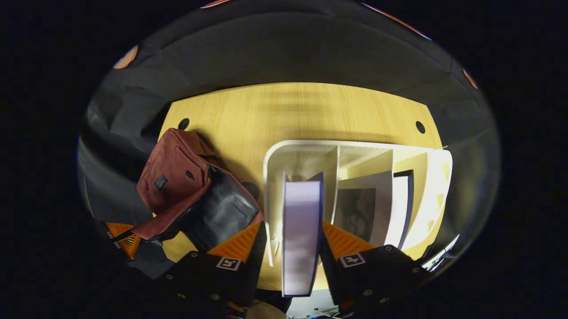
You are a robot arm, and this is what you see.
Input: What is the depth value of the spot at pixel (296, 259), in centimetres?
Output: The camera is 11.0 cm from the spot at pixel (296, 259).
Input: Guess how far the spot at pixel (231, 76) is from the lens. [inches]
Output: Looks like 13.0 in.
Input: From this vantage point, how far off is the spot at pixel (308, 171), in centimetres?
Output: 31.7 cm or so.
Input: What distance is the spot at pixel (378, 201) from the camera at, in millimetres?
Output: 118 mm from the camera.
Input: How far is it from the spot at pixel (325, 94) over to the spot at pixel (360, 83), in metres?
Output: It comes to 0.127 m.
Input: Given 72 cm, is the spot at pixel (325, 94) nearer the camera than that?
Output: Yes
